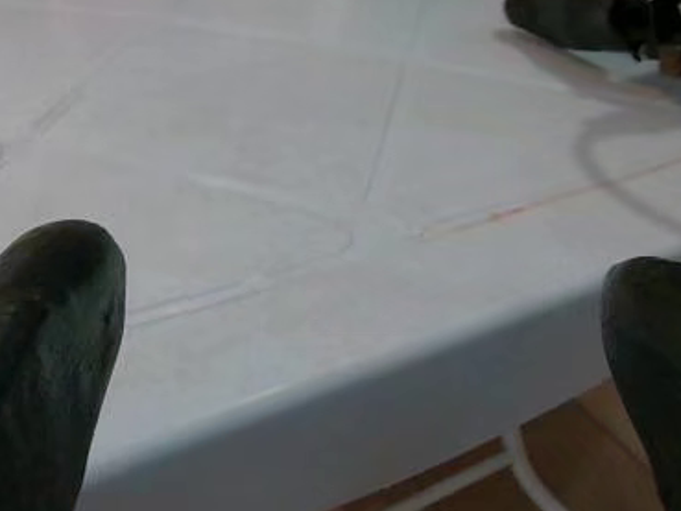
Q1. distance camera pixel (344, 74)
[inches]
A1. About 10.5 in.

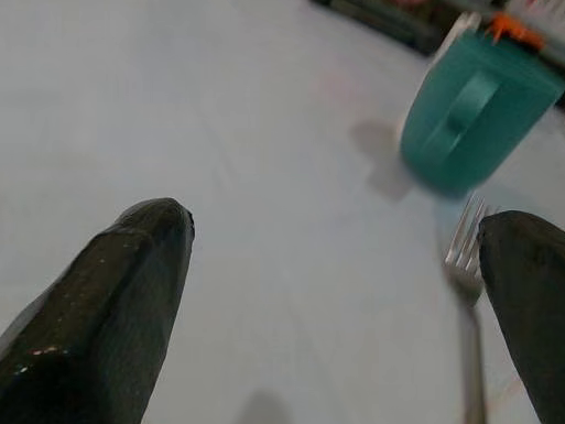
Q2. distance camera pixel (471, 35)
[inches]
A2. About 10.3 in.

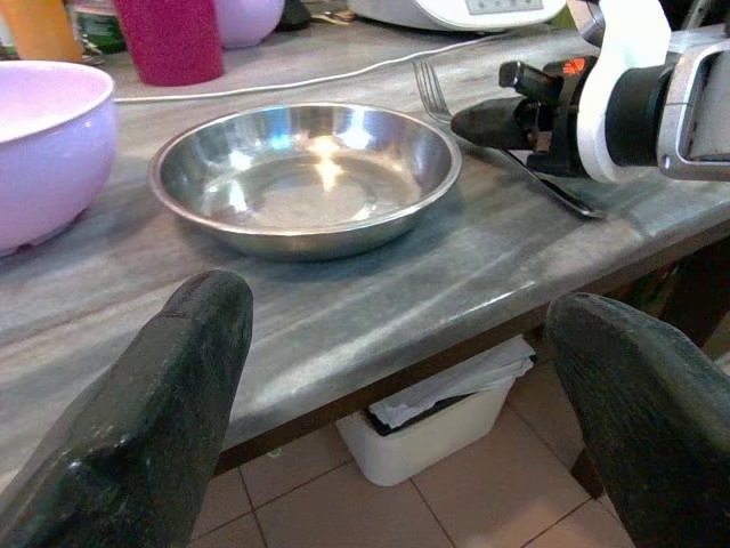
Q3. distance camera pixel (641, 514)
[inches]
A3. About 2.7 in.

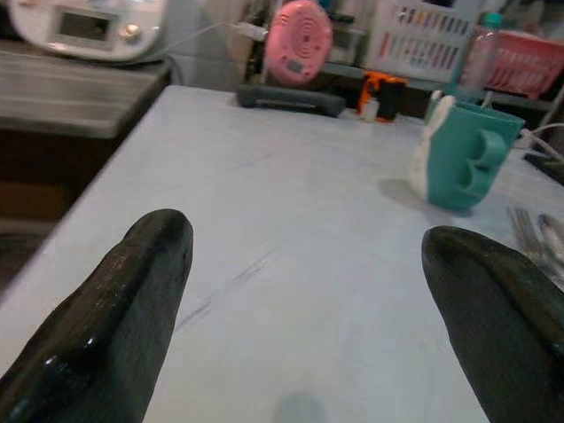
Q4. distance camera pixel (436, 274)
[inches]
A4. About 3.7 in.

